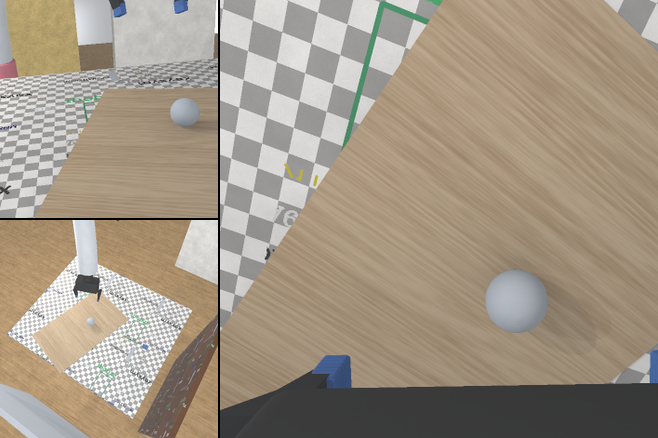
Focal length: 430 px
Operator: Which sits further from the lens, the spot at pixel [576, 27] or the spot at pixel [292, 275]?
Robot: the spot at pixel [292, 275]
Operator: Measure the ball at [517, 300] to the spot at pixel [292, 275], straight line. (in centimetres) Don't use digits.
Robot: sixteen centimetres
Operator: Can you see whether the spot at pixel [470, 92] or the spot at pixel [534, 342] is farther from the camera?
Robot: the spot at pixel [534, 342]
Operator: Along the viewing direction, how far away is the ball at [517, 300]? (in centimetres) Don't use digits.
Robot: twenty-five centimetres
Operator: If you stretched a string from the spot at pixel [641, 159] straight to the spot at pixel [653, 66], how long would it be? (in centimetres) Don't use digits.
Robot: five centimetres
